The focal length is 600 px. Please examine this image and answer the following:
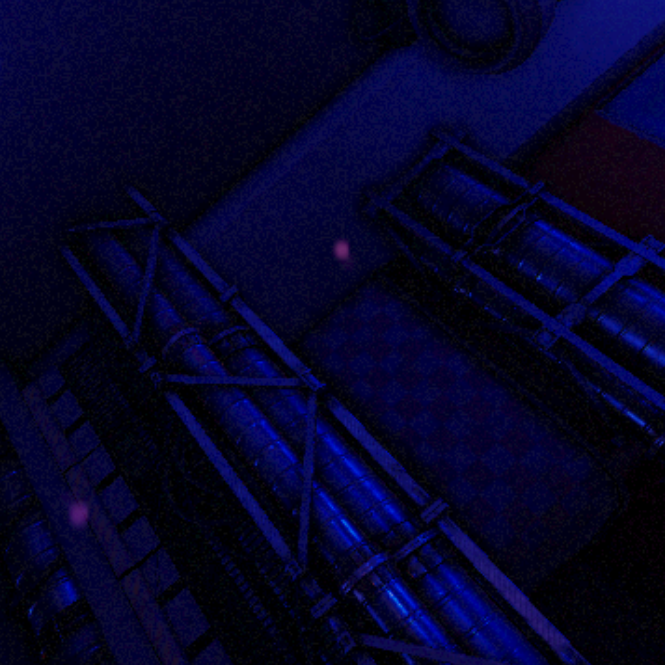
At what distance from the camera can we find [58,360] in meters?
13.6

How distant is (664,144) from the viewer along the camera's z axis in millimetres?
16298

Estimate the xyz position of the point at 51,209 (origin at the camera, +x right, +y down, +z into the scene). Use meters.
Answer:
(-5.87, -2.55, 11.69)

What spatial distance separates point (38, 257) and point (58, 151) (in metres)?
2.41

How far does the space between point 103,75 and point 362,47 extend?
6.60m

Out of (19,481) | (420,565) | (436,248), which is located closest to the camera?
(420,565)

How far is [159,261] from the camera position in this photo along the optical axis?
41.3ft

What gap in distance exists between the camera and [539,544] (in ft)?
41.4

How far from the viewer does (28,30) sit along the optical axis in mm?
9521

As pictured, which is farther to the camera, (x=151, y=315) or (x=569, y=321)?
(x=569, y=321)

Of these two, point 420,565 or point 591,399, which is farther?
point 591,399

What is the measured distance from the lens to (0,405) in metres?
12.3

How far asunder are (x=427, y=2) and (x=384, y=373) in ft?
24.7

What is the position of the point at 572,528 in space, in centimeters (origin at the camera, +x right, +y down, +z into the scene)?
(468, 399, 1287)

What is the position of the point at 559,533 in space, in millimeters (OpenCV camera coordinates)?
(4408, 4088, 12763)

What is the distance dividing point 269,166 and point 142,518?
28.9ft

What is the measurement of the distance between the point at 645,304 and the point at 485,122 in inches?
242

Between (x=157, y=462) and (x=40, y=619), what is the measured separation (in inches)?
144

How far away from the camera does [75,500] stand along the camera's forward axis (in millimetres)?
10778

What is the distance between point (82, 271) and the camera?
462 inches

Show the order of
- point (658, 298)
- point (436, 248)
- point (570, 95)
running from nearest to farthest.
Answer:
point (658, 298) < point (436, 248) < point (570, 95)

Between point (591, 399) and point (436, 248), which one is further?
point (436, 248)

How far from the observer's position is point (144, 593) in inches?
384
